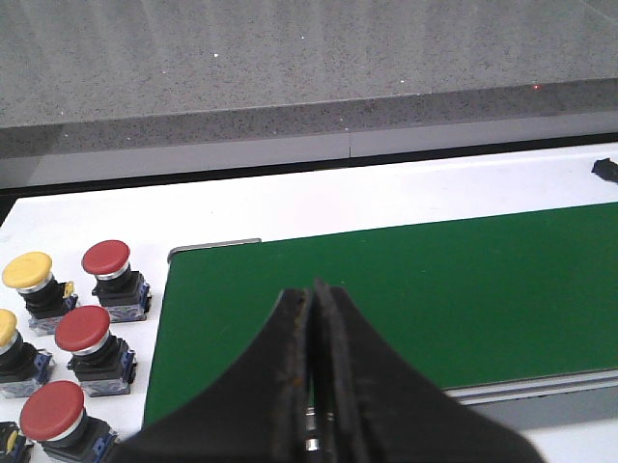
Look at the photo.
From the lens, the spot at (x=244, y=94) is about 54.8 cm away.
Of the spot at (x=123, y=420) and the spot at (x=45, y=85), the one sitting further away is the spot at (x=45, y=85).
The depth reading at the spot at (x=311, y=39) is 66.5 cm.
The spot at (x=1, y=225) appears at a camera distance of 55.5 cm.
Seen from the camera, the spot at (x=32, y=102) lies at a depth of 55.9 cm.
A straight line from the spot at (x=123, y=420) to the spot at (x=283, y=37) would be 52.2 cm long.
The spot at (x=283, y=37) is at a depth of 67.6 cm.
